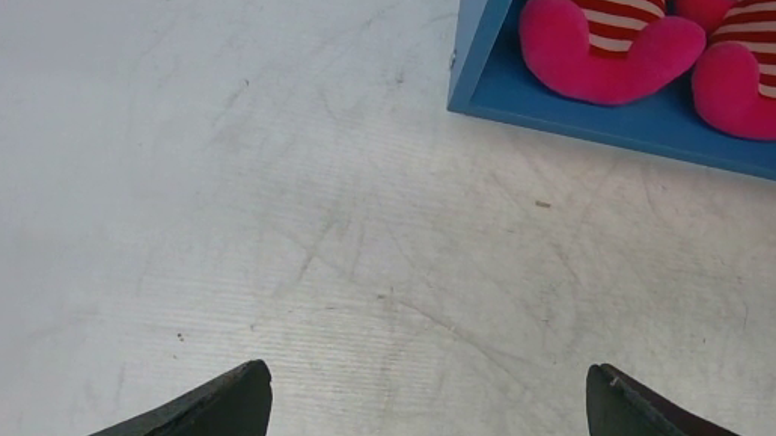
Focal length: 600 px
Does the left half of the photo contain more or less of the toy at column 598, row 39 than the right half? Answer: less
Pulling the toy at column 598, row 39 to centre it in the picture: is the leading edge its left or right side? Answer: left
